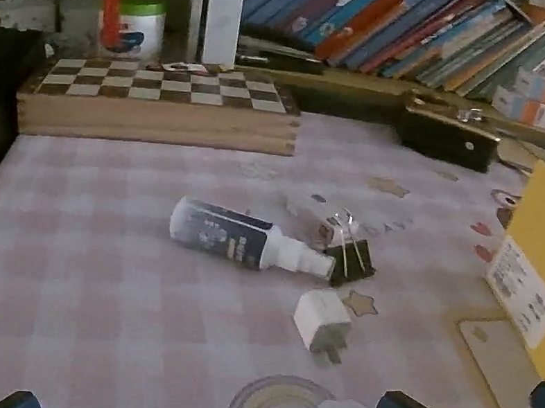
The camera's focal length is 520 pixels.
(1) Seen from the wrist camera, is moving the small bottle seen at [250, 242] toward the black binder clip a move to the right or to the left?
Solution: Right
(2) Looking at the gripper camera image, is the small bottle narrower than 2 in? (yes/no)
Solution: Yes
